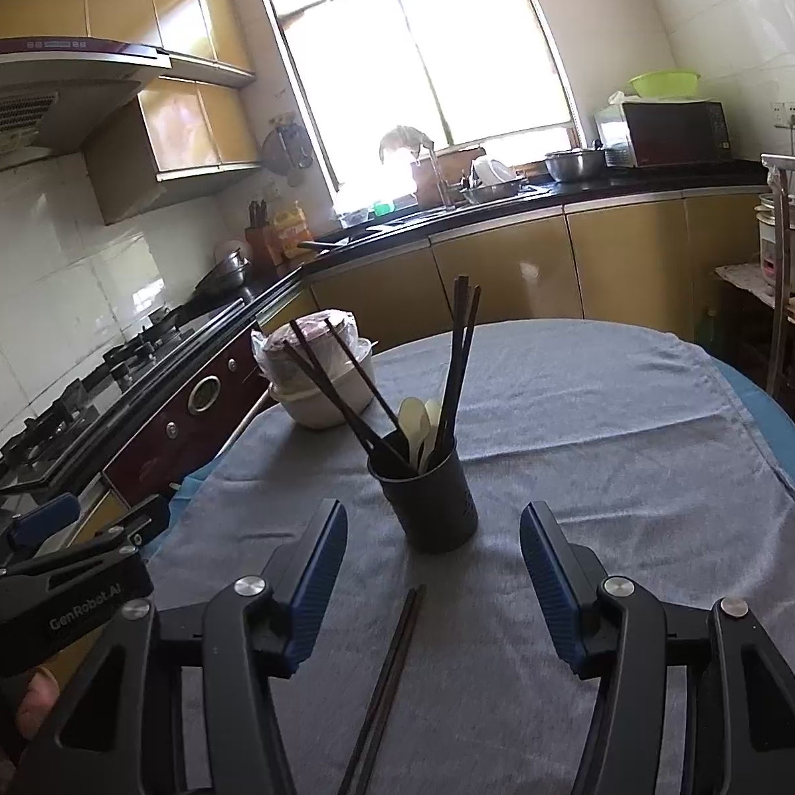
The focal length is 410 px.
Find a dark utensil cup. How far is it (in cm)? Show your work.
Position in the image: (435, 511)
Opposite edges: (393, 509), (468, 486)
Size in pixels = √((468 - 393)² + (509 - 486)²) = 78 px
Actual size ≈ 6.9 cm
Distance from the camera = focal length × actual size / size in pixels = 410 × 6.9 / 78 = 36.3 cm
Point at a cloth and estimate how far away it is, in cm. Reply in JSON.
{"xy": [619, 424], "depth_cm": 44.1}
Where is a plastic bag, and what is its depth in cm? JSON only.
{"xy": [276, 364], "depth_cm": 58.4}
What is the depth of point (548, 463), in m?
0.430
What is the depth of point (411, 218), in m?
1.535
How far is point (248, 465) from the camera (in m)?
0.610
